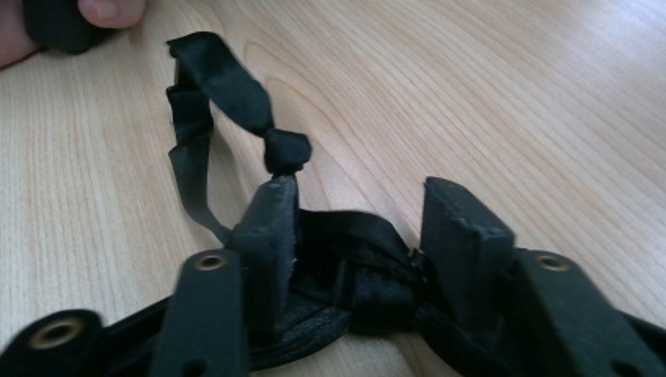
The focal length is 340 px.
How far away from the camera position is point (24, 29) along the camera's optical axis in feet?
0.497

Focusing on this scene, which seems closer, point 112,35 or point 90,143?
point 90,143

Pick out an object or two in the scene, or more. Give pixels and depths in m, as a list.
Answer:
- knot (285, 154): 0.095 m
- strap (346, 259): 0.087 m

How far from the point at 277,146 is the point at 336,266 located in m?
0.036

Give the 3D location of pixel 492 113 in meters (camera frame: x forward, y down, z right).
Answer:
(0.145, -0.032, 0.068)

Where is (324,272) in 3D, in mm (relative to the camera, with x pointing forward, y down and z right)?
(88, 22, -2)

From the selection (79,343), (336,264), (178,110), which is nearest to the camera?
(79,343)

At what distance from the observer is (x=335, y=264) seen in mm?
88

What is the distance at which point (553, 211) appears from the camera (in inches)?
4.73

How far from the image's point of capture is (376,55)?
0.537 ft

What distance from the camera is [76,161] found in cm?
12.6

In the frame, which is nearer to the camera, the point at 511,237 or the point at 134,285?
the point at 511,237

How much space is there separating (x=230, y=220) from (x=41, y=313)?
0.058m

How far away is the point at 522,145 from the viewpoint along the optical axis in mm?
136

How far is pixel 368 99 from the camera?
147 mm

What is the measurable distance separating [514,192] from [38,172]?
0.173 metres

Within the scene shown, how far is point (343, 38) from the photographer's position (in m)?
0.171

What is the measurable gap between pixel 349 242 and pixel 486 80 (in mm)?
114
